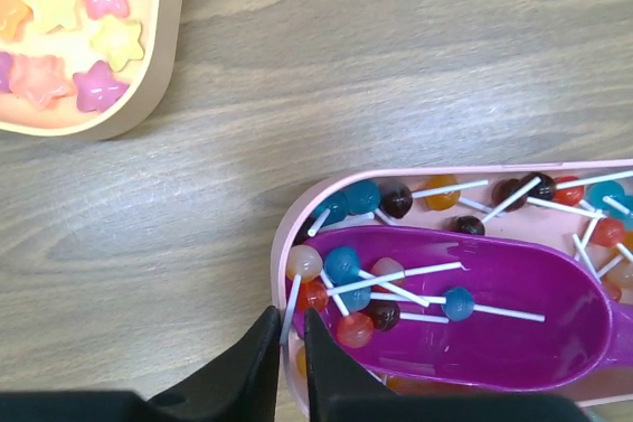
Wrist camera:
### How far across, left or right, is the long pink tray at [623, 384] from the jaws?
About 0.139 meters to the right, I think.

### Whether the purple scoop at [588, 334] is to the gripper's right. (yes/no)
Yes

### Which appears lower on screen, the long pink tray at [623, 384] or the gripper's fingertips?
In the photo, the long pink tray at [623, 384] appears lower than the gripper's fingertips.

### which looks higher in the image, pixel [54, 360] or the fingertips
In the image, the fingertips appear higher than pixel [54, 360].

